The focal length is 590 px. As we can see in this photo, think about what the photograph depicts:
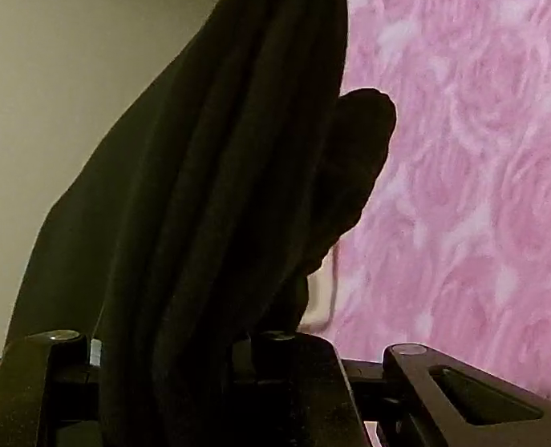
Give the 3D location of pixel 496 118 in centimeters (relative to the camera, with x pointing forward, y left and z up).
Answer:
(57.2, -22.4, 9.9)

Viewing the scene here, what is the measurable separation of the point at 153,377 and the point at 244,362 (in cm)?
1.7

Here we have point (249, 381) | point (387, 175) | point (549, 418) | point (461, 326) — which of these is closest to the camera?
point (549, 418)

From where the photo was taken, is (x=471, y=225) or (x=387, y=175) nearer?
(x=471, y=225)

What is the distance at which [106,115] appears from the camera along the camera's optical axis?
168.7 centimetres

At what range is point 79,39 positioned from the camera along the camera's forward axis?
1680mm

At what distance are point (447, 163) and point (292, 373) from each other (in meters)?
0.569

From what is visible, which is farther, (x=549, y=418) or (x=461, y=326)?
(x=461, y=326)

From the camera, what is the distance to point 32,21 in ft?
5.287

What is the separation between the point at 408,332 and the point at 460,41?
318mm

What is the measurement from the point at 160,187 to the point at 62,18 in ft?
5.910

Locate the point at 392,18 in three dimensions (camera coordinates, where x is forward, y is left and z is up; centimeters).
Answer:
(74.2, -15.8, 26.0)

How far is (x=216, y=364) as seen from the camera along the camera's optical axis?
0.091 m

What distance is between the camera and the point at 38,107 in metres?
1.585

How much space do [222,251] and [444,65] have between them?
0.626 metres

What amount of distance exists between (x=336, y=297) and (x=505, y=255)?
9.80 inches

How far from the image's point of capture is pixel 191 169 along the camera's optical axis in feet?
0.276

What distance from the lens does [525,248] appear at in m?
0.510

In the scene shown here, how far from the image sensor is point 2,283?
1459 mm

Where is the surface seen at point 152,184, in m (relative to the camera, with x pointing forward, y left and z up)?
(0.084, 0.017, 0.005)

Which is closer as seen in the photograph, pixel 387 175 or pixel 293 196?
pixel 293 196

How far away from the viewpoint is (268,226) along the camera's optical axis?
0.295 ft

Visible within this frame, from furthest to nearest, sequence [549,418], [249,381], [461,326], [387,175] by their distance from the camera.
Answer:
[387,175] > [461,326] > [249,381] > [549,418]
